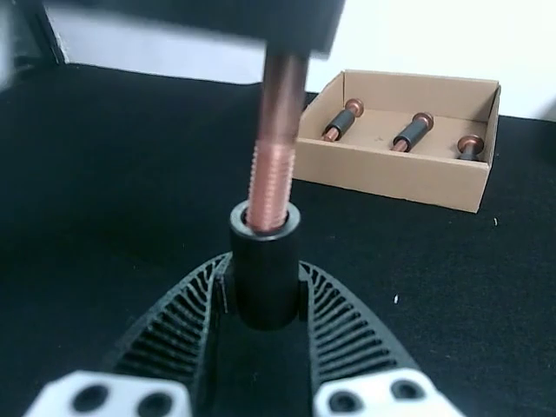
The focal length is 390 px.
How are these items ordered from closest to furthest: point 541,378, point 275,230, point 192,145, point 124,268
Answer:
point 275,230
point 541,378
point 124,268
point 192,145

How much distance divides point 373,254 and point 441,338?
0.053m

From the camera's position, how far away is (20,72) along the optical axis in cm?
44.9

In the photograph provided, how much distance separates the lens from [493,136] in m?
0.220

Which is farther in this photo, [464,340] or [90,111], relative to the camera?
[90,111]

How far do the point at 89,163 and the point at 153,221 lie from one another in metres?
0.104

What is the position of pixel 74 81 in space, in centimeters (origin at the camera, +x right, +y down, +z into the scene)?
(-23.5, -14.4, 46.7)

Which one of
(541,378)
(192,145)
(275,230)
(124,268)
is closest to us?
(275,230)

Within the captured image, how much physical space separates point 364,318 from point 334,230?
13.1 cm

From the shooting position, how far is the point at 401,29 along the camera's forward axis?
30.5 centimetres

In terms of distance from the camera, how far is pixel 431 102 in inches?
11.17

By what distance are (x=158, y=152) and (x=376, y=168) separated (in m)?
0.173

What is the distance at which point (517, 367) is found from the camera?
15.2 cm

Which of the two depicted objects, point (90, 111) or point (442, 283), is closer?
point (442, 283)

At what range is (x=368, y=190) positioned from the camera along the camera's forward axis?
24.4 centimetres

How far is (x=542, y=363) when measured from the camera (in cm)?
15.2

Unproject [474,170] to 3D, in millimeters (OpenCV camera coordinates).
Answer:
(103, -17, 204)

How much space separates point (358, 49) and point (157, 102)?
199 mm

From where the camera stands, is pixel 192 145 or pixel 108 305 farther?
pixel 192 145

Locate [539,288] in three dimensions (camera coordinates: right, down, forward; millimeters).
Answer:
(119, 38, 177)

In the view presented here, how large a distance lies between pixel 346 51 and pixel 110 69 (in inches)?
12.11

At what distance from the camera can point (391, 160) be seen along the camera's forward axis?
0.224 m

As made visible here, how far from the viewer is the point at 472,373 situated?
153mm
